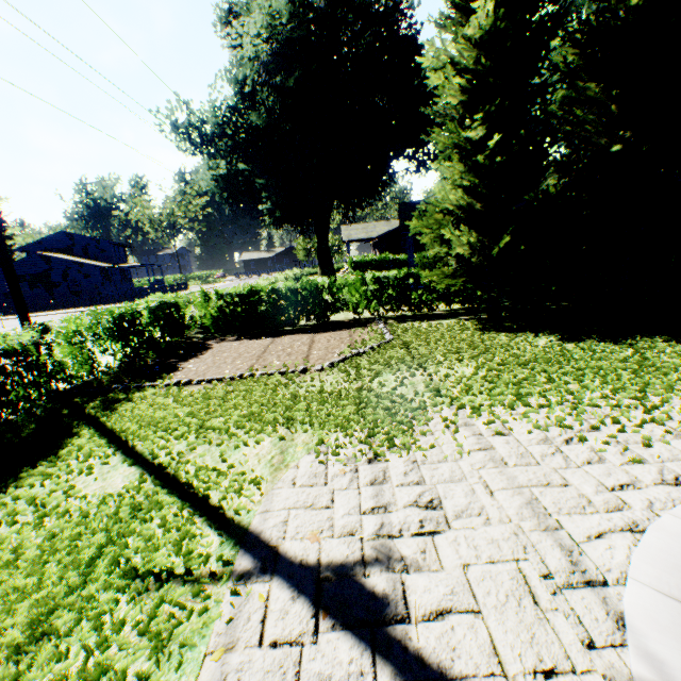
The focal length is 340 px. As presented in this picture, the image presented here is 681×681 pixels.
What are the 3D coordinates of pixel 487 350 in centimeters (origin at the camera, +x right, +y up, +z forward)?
(350, -24, 808)

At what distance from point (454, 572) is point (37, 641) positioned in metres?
3.23

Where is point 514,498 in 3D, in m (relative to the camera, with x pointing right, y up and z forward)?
(1.77, -1.61, 3.47)

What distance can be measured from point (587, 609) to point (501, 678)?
2.75 ft

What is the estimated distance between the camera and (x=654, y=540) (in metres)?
2.80

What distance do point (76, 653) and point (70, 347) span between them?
7041 millimetres

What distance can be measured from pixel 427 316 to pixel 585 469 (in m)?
9.53

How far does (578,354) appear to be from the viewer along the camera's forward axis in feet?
23.4

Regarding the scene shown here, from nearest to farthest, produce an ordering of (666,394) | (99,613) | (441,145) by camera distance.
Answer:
1. (99,613)
2. (666,394)
3. (441,145)

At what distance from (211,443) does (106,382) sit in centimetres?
534

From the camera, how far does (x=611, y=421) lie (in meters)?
4.59

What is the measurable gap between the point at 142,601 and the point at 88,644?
366 mm

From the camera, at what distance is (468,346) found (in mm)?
8609

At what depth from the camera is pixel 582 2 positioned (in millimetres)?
17266

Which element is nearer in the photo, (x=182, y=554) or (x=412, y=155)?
(x=182, y=554)

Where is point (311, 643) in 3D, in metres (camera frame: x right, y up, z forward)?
(-0.20, -2.10, 2.36)

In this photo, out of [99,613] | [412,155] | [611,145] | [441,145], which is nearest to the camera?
[99,613]

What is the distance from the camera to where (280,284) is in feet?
42.1

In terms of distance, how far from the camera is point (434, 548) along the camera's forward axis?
2.99m

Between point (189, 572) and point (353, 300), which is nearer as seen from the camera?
point (189, 572)

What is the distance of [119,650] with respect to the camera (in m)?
2.45

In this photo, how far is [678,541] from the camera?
2.77 m
